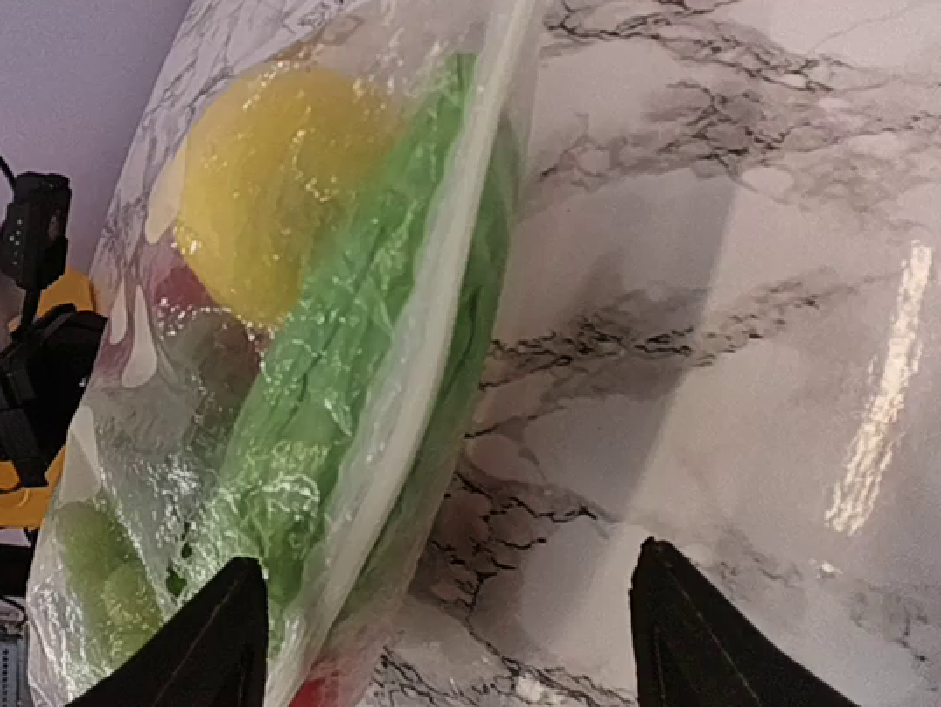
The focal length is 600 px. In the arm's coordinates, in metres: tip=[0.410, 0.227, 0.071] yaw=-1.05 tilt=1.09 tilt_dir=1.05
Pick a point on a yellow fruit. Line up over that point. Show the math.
Yellow fruit: pixel (285, 146)
Going straight down, the gripper lands at: (617, 561)
Gap right in the image: about -0.027 m
Gap up in the image: about 0.093 m
Image right, in the arm's axes = (cos(yaw), sin(yaw)) = (cos(-1.05), sin(-1.05)) = (0.498, -0.867)
Image up, in the arm's axes = (-sin(yaw), cos(yaw)) = (0.867, 0.498)
Move = gap right * image right + gap up * image up = -0.027 * (0.498, -0.867) + 0.093 * (0.867, 0.498) = (0.067, 0.070) m
Target = tip + move = (0.410, 0.227) + (0.067, 0.070) = (0.477, 0.297) m
Length of the move = sqrt(0.067^2 + 0.070^2) = 0.097 m
Lined up already (within 0.02 m)? 0.097 >= 0.02, so no
